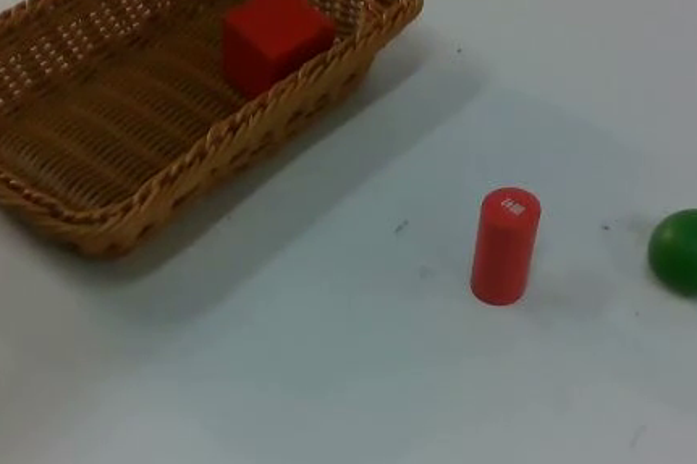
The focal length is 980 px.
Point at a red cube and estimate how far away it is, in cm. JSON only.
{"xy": [275, 36], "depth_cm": 57.7}
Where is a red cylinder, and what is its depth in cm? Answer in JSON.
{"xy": [503, 244], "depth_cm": 48.4}
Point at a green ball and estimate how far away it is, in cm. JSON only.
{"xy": [696, 251], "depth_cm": 49.3}
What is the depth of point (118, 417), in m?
0.48
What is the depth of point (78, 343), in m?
0.52
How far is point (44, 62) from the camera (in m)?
0.62
